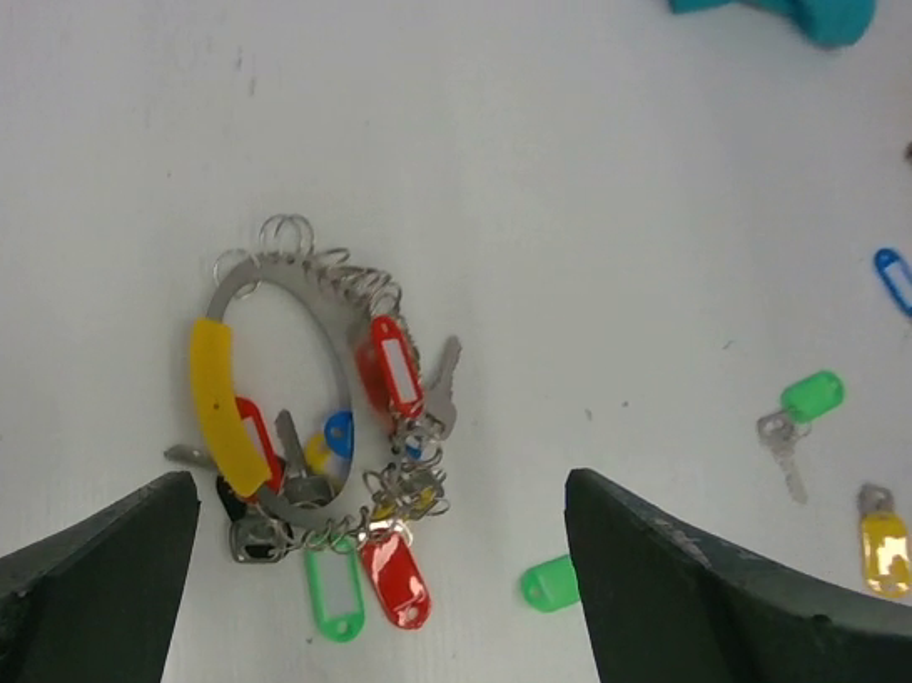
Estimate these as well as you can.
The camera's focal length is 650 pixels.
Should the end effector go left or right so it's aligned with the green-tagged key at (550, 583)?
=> Right
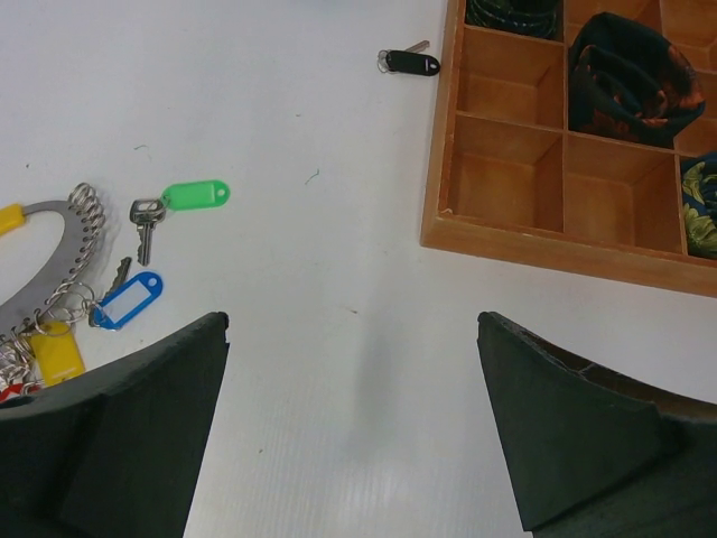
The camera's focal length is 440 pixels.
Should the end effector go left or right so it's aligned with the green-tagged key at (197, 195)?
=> Left
